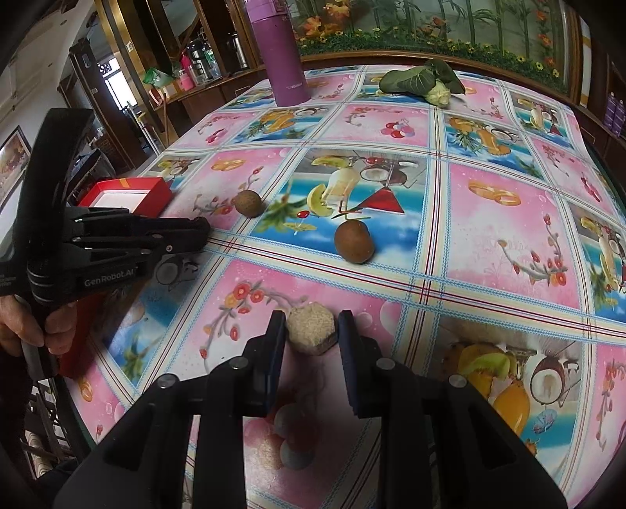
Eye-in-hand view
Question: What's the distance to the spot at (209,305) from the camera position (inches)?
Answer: 6.1 inches

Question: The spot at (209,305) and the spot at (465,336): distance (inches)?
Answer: 6.4 inches

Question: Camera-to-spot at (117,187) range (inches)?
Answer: 11.6 inches

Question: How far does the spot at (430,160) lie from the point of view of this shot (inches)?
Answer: 7.7 inches

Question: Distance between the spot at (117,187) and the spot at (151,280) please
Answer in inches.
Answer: 10.1 inches

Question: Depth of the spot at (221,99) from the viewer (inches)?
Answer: 46.2 inches

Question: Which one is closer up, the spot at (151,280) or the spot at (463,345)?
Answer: the spot at (463,345)

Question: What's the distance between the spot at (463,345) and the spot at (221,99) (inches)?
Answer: 63.3 inches

